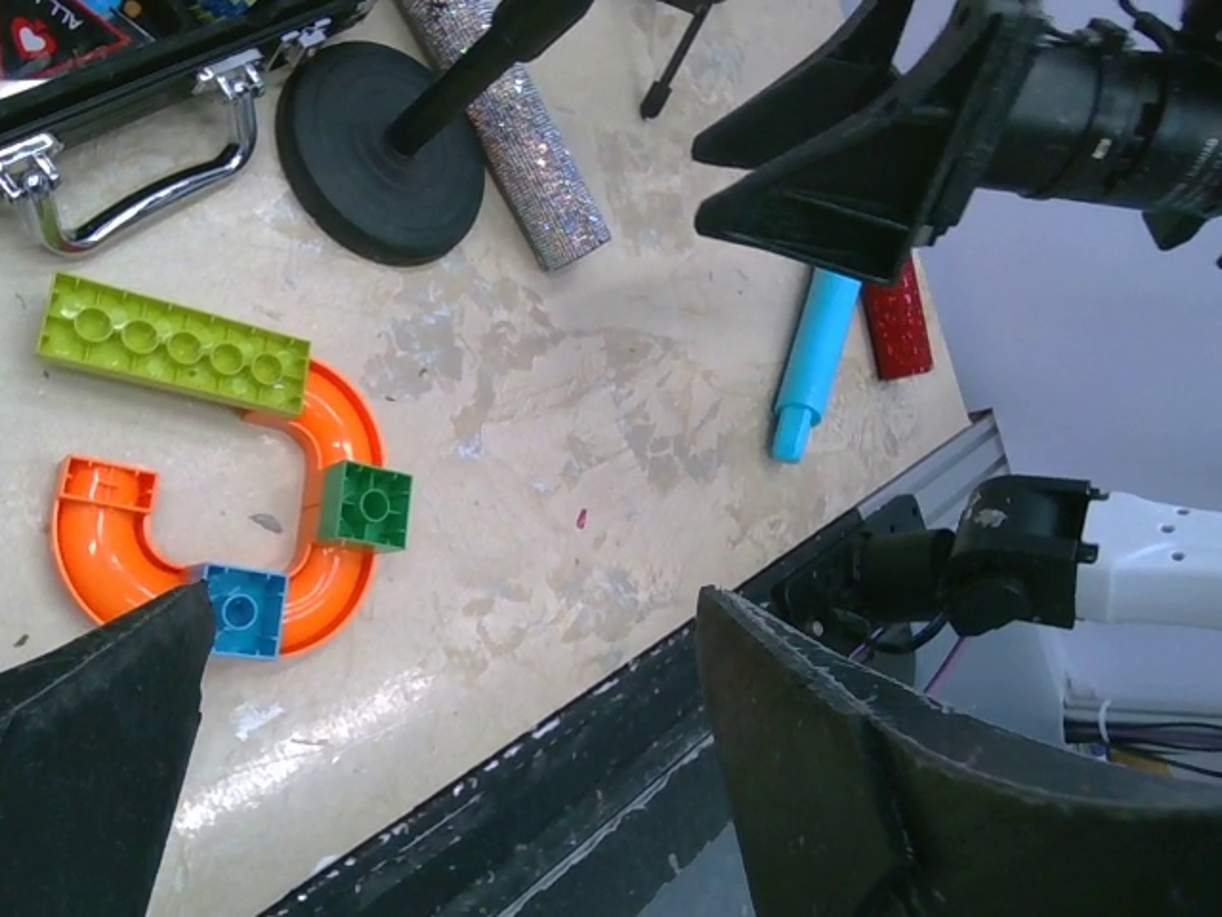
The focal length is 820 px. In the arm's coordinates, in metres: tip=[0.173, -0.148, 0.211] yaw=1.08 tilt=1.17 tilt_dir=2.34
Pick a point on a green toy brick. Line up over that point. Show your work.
Green toy brick: pixel (138, 339)
Going straight down, the gripper lands at: (157, 627)
Gap right in the picture: about -0.022 m
Gap up in the picture: about 0.104 m
Picture right, in the arm's axes = (cos(yaw), sin(yaw)) = (cos(1.08), sin(1.08)) = (0.471, 0.882)
Picture up, in the arm's axes = (-sin(yaw), cos(yaw)) = (-0.882, 0.471)
Move = gap right * picture right + gap up * picture up = -0.022 * (0.471, 0.882) + 0.104 * (-0.882, 0.471) = (-0.102, 0.030) m
Target = tip + move = (0.173, -0.148) + (-0.102, 0.030) = (0.071, -0.118) m
Length of the move = sqrt((-0.102)^2 + 0.030^2) = 0.106 m
Lined up already (within 0.02 m)? 0.106 >= 0.02, so no
